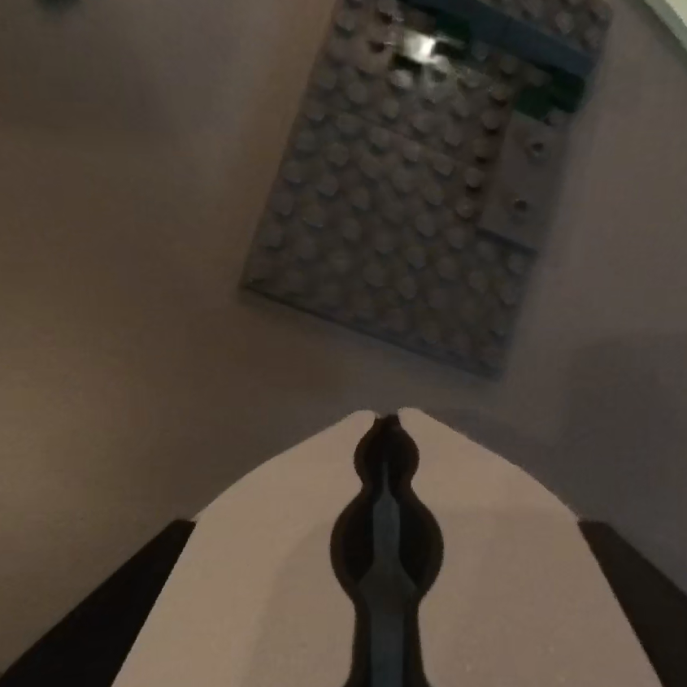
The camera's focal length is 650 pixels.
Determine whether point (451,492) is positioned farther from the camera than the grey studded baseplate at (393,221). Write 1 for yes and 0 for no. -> 0
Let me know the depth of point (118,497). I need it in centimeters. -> 13.7 centimeters.
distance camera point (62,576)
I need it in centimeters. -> 13.1 centimeters.
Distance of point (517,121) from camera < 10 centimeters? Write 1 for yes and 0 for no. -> 0
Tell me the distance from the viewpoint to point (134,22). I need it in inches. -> 6.5 inches.
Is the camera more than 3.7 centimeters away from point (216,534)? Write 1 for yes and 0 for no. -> 1
